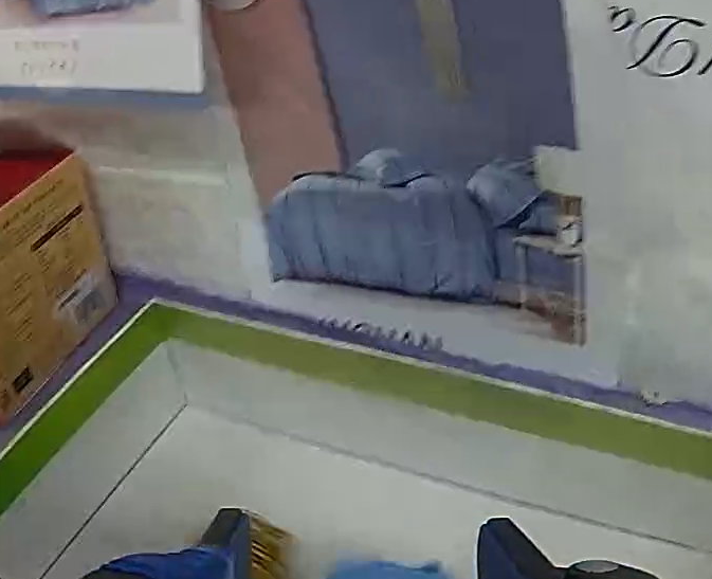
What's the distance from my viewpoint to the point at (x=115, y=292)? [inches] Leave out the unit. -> 19.0
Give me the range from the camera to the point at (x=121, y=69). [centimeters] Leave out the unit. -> 35.8
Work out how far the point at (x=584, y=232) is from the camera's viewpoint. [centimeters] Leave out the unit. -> 32.3
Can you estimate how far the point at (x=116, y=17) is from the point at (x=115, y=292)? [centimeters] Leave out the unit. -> 19.1
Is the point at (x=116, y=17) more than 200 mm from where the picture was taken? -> Yes.
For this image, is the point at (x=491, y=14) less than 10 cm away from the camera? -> No.
